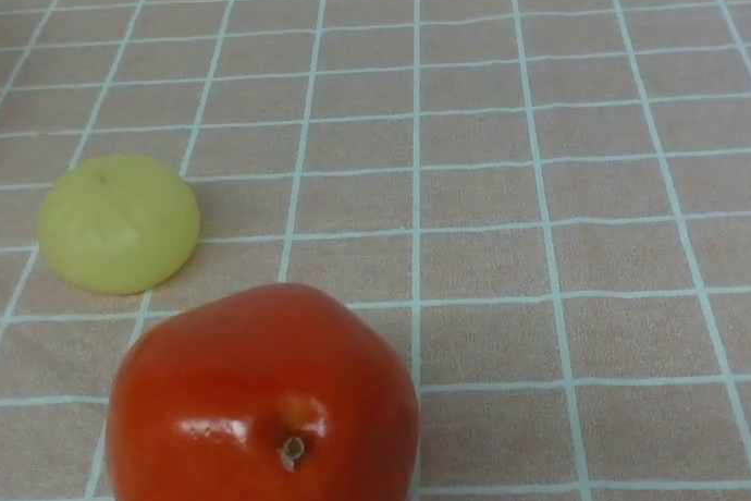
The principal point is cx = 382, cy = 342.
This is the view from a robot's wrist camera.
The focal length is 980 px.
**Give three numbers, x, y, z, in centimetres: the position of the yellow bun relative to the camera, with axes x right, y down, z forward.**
(-9.0, -4.1, 33.7)

